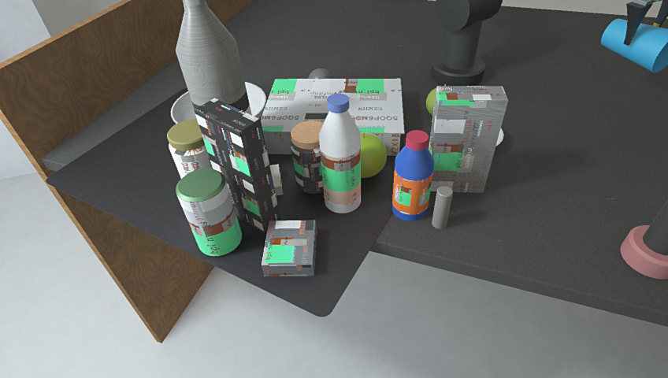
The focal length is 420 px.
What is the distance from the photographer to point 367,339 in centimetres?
130.5

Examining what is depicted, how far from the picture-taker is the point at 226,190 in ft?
1.873

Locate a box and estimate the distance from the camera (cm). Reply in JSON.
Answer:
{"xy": [310, 104], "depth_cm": 82.3}

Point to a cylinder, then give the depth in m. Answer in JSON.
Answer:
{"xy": [442, 207], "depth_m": 0.612}

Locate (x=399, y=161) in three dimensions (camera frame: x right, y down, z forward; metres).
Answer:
(0.094, -0.039, 0.600)

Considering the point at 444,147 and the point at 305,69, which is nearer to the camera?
the point at 444,147

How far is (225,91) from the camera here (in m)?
0.629

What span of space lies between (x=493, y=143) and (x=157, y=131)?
0.657 m

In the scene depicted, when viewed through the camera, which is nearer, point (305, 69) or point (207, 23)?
point (207, 23)

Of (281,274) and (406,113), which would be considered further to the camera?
(406,113)

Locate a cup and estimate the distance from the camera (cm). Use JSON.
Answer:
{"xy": [640, 44], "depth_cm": 73.8}

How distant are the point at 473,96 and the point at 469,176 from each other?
0.142 metres

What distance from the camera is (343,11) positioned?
51.67 inches

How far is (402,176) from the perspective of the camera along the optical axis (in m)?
0.605

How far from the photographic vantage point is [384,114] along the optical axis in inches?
30.89

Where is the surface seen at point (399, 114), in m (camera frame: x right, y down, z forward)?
(0.123, -0.139, 0.782)

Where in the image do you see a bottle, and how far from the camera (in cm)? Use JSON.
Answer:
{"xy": [340, 157], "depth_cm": 59.8}

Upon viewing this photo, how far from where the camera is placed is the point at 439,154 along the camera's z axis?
651mm

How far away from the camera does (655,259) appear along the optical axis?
54.5 cm

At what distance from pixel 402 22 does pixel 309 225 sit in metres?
0.846

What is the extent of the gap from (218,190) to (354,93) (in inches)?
15.82
